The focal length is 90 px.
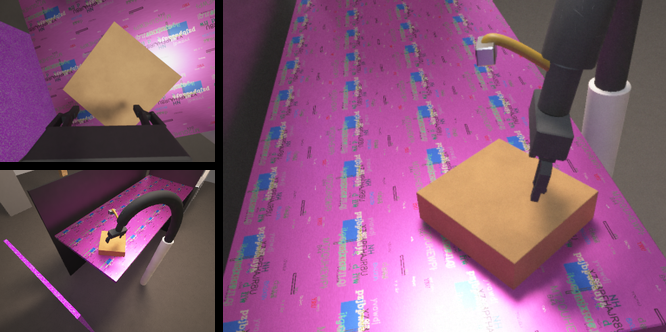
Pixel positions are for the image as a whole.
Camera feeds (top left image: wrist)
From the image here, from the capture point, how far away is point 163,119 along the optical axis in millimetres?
278

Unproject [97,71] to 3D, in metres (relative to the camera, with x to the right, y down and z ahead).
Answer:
(-0.024, -0.022, 0.226)

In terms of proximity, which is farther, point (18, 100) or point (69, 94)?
point (18, 100)

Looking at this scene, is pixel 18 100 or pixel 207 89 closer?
pixel 207 89

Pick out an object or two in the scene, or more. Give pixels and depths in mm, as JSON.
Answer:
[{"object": "box", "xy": [120, 79], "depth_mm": 222}]

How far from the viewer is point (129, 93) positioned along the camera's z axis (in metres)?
0.223

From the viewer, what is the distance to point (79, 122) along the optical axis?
0.308 m

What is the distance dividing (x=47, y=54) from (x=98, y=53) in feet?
0.617

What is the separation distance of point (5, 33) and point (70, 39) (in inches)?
19.75

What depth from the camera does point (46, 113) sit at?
617 millimetres

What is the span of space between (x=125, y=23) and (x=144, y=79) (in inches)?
6.62

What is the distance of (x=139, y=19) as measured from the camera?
0.262m

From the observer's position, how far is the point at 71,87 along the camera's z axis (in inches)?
9.34

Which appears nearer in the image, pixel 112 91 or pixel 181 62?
pixel 112 91

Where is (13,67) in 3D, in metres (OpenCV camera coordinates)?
(-0.496, -0.072, 0.499)

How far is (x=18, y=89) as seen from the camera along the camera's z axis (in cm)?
49.2

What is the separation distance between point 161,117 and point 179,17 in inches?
10.98

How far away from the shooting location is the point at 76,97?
0.238 metres
